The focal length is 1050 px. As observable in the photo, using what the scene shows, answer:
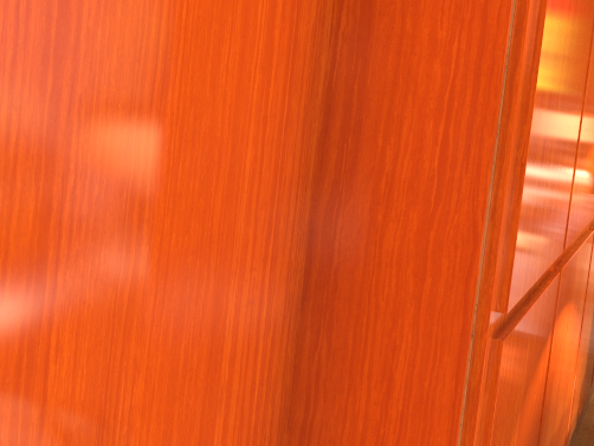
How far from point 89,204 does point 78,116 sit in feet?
0.37

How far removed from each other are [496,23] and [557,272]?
39.5 inches

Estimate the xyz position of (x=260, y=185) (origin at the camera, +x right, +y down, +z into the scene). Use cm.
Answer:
(-6, -6, 172)

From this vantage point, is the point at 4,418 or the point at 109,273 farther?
the point at 109,273

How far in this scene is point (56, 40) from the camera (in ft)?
3.68

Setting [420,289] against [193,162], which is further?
[420,289]

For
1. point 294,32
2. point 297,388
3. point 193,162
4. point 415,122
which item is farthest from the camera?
point 297,388

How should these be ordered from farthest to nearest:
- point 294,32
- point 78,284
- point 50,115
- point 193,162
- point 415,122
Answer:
point 415,122, point 294,32, point 193,162, point 78,284, point 50,115

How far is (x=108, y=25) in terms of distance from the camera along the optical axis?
1.21 m

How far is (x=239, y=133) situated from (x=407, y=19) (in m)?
0.44

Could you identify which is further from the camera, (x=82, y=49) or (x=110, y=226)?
(x=110, y=226)

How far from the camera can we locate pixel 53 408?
4.10ft

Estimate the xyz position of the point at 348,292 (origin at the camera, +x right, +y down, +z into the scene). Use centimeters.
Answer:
(10, 13, 196)

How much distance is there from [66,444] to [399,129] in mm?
867

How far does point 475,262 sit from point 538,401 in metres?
0.88

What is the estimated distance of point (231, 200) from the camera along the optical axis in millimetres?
1621

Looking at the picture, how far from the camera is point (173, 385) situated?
1540 millimetres

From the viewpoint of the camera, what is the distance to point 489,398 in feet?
6.44

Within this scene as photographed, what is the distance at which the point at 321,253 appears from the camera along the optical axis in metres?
1.97

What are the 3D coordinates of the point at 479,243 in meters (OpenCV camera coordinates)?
(0.32, 0.03, 1.85)

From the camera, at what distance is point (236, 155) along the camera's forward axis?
161cm

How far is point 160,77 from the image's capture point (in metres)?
1.35

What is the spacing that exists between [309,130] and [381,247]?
0.25m
